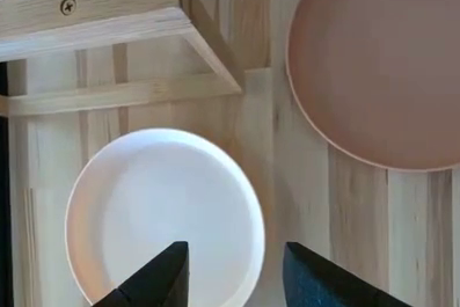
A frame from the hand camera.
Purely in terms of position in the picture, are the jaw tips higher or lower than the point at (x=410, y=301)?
higher
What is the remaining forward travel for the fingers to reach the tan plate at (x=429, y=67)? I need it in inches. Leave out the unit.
7.8
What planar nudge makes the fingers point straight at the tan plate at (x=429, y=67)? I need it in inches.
right 6.2 and up 1.9
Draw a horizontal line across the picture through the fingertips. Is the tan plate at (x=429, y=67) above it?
yes
